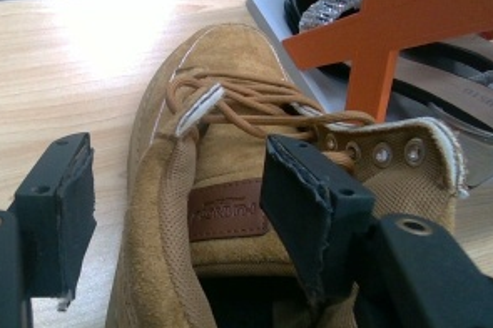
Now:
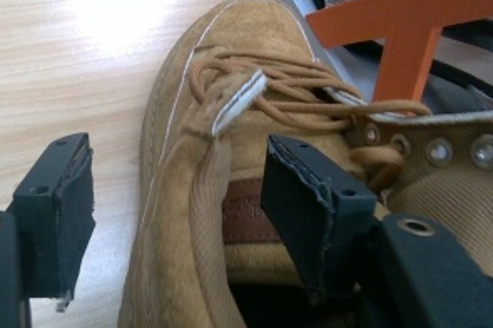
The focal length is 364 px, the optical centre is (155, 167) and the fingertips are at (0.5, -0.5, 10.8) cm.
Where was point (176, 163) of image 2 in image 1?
[147, 161]
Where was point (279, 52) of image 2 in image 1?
[252, 73]
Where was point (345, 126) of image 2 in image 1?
[309, 136]
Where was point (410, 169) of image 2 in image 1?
[360, 171]
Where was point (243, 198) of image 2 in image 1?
[215, 200]
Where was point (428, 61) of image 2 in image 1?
[389, 80]
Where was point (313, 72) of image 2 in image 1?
[281, 90]
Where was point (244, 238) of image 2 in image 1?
[216, 235]
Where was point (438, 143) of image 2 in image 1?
[381, 147]
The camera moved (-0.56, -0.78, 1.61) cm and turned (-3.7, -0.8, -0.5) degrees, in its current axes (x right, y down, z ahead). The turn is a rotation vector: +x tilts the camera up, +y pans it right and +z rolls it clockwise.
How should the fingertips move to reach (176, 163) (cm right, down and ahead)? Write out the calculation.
Same point in image 1: (147, 161)
Lens distortion: small
Corrected for the turn = (147, 161) rotated by (3.7, 0.8, 0.5) degrees = (152, 137)
Disparity in y = 137 - 163 = -26 px
Pixels from centre = 137 - 167 = -30 px
Depth = (focal length × move down - pixels from centre × move ahead) / disparity = (364 × (-0.78) - (-30) × 1.61) / (-26) = (-283.92 - (-48.3)) / (-26) = -235.62 / (-26) = 9.1 cm
Right of the camera = (x - centre x) × depth / focal length = (176 - 155) × 9.1 / 364 = 0.5 cm
Down from the camera = (y - centre y) × depth / focal length = (163 - 167) × 9.1 / 364 = -0.1 cm
Offset = (right, down, depth) - fingertips = (0.5, -0.1, 9.1) - (0.5, -0.5, 10.8) = (0.0, 0.4, -1.7) cm
Between the fingers? yes
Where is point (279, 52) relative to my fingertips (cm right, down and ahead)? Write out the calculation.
Same point in image 1: (252, 73)
Lens distortion: small
Corrected for the turn = (252, 73) rotated by (3.7, 0.8, 0.5) degrees = (260, 48)
Disparity in x = 260 - 279 = -19 px
Pixels from centre = 260 - 155 = 105 px
Depth = (focal length × move right - pixels from centre × move ahead) / disparity = (364 × (-0.56) - 105 × 1.61) / (-19) = (-203.84 - 169.05) / (-19) = -372.89 / (-19) = 19.6 cm
Right of the camera = (x - centre x) × depth / focal length = (279 - 155) × 19.6 / 364 = 6.7 cm
Down from the camera = (y - centre y) × depth / focal length = (52 - 167) × 19.6 / 364 = -6.2 cm
Offset = (right, down, depth) - fingertips = (6.7, -6.2, 19.6) - (0.5, -0.5, 10.8) = (6.2, -5.7, 8.8) cm
Between the fingers? no
